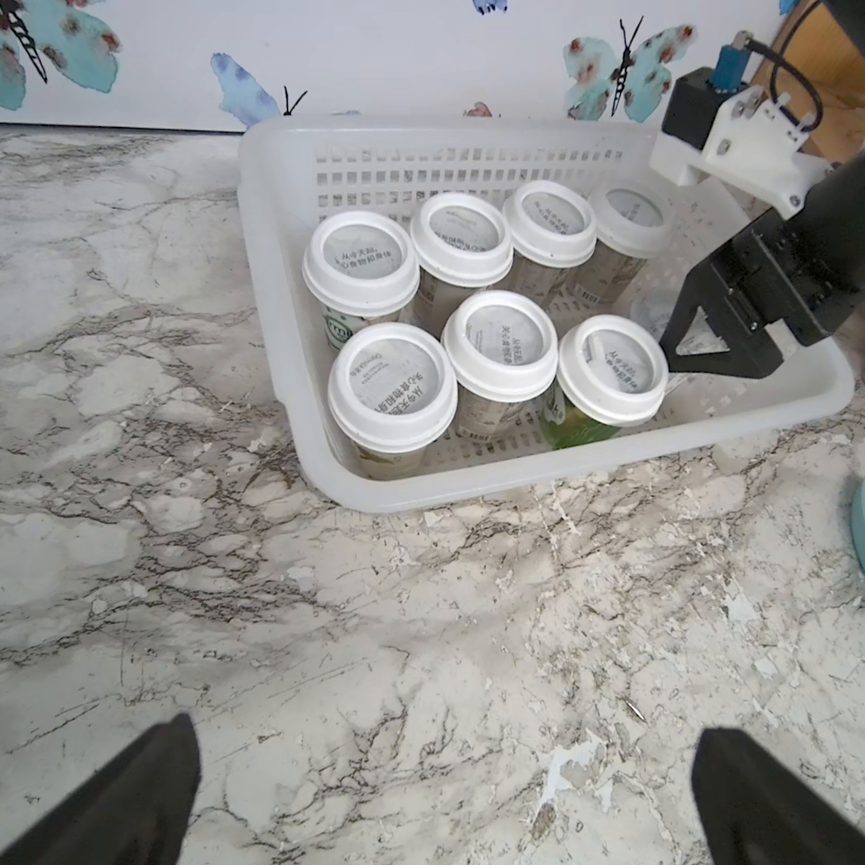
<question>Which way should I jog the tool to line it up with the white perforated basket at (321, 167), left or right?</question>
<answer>Relative to the gripper, the white perforated basket at (321, 167) is on the left.</answer>
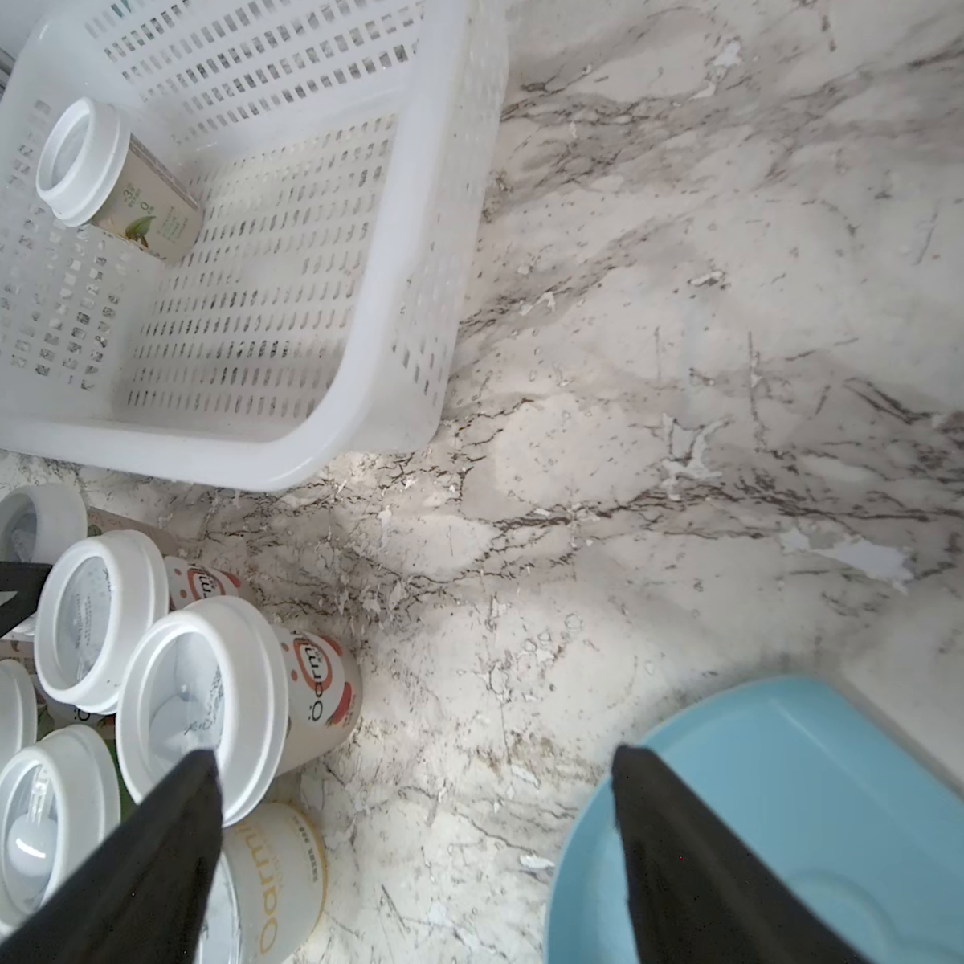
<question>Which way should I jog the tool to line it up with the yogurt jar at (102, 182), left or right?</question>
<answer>Relative to the gripper, the yogurt jar at (102, 182) is on the left.</answer>
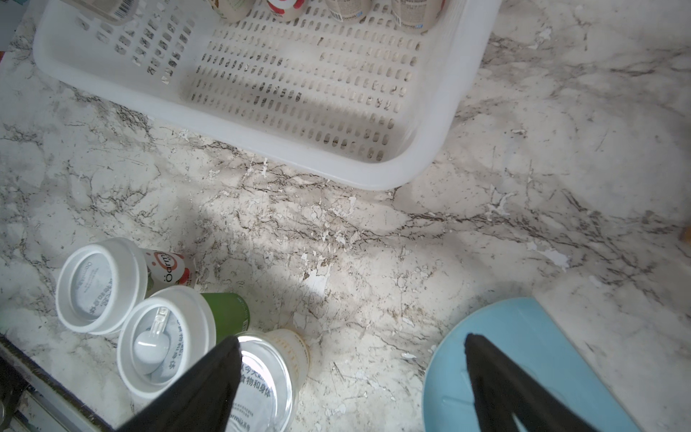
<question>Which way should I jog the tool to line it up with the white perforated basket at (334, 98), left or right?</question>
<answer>Relative to the gripper, the white perforated basket at (334, 98) is on the left.</answer>
